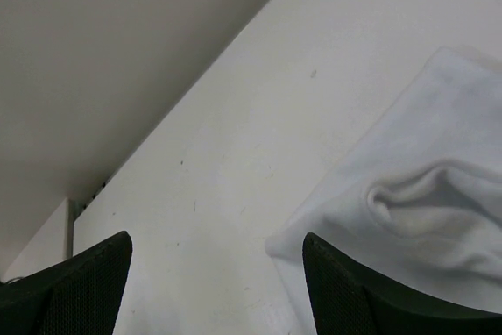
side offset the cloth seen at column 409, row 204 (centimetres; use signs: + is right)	10.9
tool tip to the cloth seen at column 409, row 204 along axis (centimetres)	4.2
